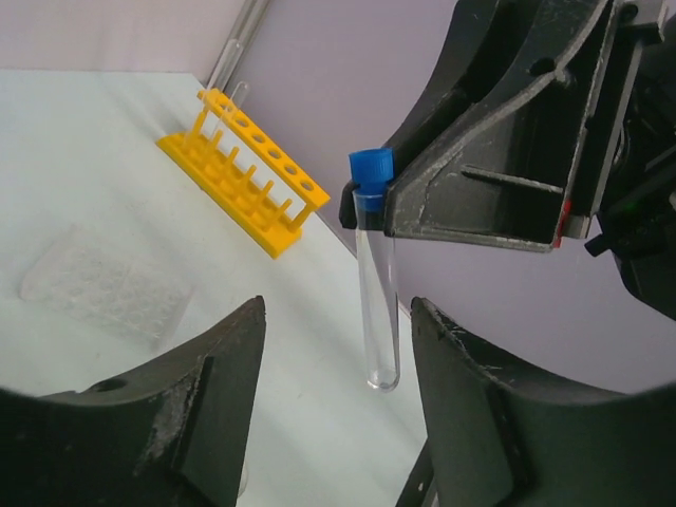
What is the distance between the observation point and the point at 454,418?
0.295 feet

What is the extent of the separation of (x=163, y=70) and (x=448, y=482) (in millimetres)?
768

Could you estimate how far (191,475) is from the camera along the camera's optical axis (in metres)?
0.076

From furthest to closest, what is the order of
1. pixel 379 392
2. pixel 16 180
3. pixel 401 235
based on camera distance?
pixel 379 392 > pixel 16 180 > pixel 401 235

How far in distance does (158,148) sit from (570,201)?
1.825ft

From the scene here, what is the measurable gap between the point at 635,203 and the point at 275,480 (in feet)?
1.250

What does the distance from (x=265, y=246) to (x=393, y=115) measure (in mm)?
298

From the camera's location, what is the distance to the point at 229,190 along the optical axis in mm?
590

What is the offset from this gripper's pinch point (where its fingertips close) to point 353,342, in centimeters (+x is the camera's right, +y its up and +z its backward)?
(1.8, -10.3, -43.0)

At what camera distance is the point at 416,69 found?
622 millimetres

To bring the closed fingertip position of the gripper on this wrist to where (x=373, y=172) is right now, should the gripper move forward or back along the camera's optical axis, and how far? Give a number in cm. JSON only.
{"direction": "back", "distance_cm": 2.7}

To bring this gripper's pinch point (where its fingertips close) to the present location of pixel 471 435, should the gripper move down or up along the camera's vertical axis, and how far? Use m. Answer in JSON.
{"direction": "down", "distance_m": 0.017}

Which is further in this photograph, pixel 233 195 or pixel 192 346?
pixel 233 195

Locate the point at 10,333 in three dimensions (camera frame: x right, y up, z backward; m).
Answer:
(-0.280, -0.064, -0.344)

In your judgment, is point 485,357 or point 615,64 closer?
point 485,357

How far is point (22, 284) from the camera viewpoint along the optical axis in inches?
14.66

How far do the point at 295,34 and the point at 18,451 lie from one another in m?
0.765

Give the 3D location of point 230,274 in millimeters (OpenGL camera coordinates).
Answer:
(-140, -22, -521)

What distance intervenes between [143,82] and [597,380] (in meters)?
0.863

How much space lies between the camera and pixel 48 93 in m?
0.519

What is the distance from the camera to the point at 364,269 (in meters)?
0.138

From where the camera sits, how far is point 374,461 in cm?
48.4

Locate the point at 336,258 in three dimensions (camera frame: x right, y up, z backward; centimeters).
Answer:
(-0.9, -0.2, -66.8)

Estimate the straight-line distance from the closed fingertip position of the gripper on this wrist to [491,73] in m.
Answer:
0.107

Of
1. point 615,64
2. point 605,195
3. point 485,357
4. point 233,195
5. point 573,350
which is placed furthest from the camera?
point 573,350

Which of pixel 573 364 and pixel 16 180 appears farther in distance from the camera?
pixel 573 364

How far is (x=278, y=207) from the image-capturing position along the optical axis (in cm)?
62.9
